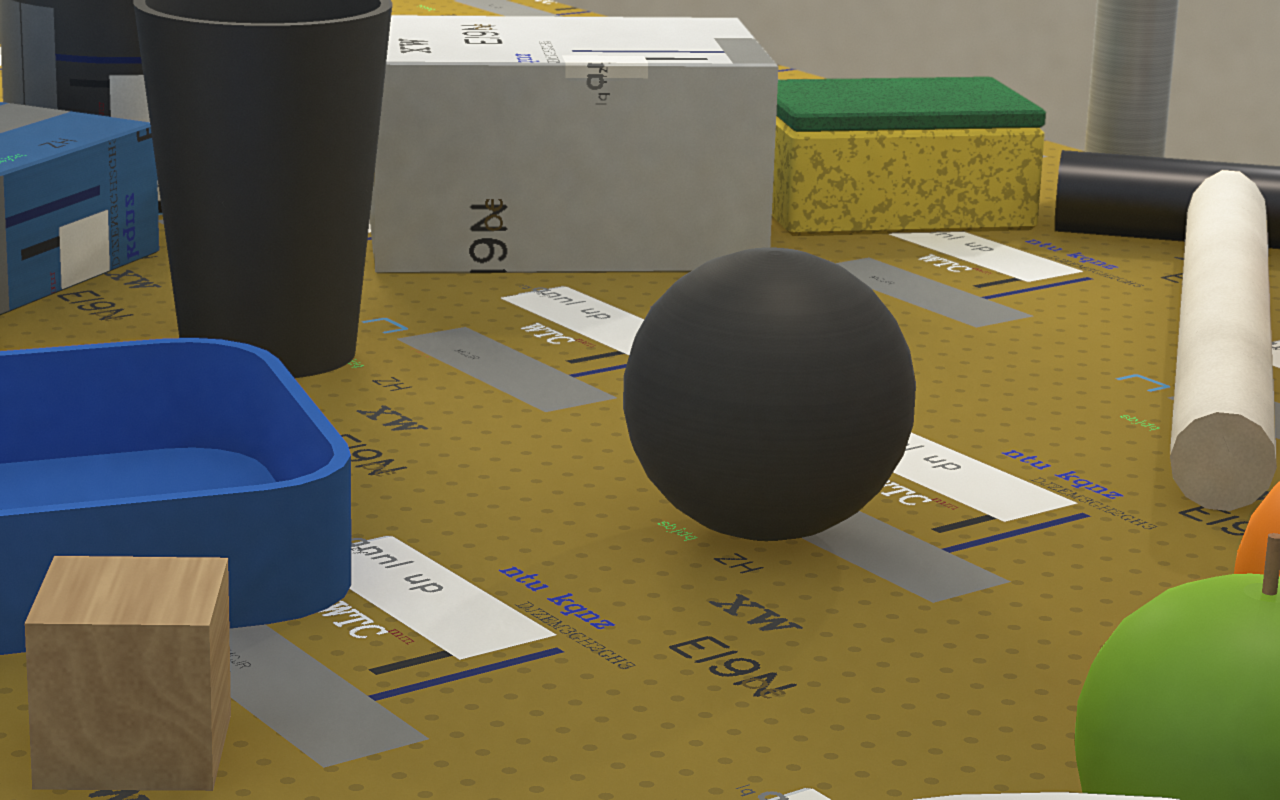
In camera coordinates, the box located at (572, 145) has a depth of 82.1 cm.
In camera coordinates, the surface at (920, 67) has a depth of 378.0 cm.
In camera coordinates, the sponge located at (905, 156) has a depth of 88.2 cm.
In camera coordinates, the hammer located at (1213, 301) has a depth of 73.5 cm.
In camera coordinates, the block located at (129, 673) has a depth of 48.7 cm.
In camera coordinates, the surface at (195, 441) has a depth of 66.3 cm.
